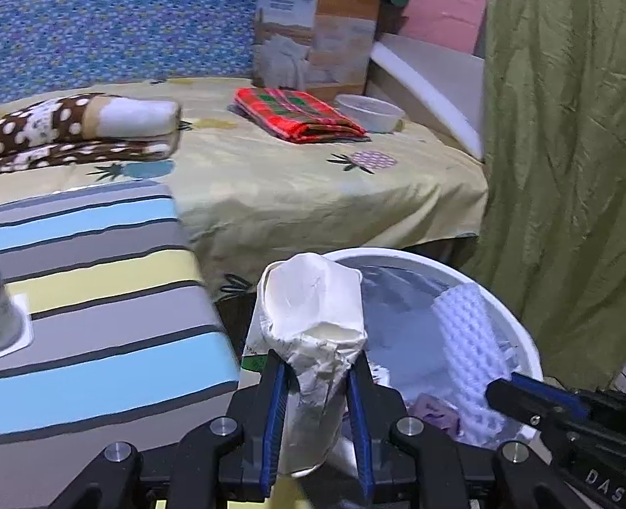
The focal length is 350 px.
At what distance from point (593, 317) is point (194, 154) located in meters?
1.154

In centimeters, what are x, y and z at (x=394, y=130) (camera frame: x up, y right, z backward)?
(42.3, 27.6, -112.1)

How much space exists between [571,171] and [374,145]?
545mm

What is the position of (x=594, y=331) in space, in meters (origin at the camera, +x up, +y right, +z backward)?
(-0.225, 0.855, -0.790)

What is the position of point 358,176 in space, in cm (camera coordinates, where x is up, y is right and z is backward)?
(16.4, 9.5, -71.8)

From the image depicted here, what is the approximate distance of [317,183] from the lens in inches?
25.73

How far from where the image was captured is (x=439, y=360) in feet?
1.126

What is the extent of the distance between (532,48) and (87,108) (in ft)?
3.662

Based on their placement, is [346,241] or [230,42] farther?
[230,42]

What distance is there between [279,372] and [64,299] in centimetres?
23.2

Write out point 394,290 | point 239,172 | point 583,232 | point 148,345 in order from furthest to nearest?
point 583,232 → point 239,172 → point 394,290 → point 148,345

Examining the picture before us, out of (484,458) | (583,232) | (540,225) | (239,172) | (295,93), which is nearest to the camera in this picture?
(484,458)

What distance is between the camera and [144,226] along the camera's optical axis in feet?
1.069

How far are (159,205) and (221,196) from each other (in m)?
0.198

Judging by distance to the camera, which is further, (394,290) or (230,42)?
(230,42)

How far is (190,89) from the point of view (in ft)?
3.688

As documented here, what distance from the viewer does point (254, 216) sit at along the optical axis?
579mm

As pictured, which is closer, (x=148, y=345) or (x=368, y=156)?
(x=148, y=345)

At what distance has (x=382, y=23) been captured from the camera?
118.1 centimetres

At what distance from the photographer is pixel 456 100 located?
1.002m

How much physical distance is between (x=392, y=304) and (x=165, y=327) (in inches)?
9.45

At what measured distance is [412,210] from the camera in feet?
2.548

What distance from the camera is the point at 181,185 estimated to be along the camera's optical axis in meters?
0.556
